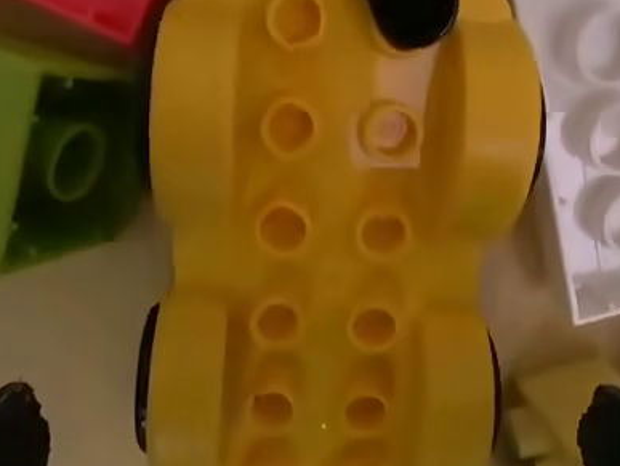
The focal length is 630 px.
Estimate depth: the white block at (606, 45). about 10.8 centimeters
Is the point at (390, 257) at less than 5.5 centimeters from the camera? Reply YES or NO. NO
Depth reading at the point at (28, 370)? about 13.2 centimeters
